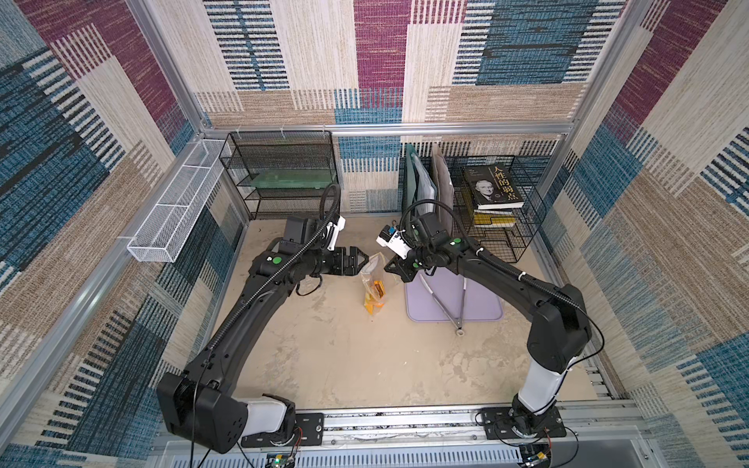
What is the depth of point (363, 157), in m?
1.072
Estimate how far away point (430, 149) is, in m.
1.034
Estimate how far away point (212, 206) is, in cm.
102.3
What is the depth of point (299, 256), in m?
0.489
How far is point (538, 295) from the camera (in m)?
0.503
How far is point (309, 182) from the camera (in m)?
0.949
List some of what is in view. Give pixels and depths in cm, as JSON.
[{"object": "metal tongs", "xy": [460, 332], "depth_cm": 89.1}, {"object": "brown envelope folder", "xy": [443, 197], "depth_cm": 102.4}, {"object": "black wire shelf rack", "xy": [276, 172], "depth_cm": 108.4}, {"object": "green folder", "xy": [410, 161], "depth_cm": 98.9}, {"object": "yellow book", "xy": [490, 218], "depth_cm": 92.3}, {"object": "black portrait book", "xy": [492, 187], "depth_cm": 99.7}]
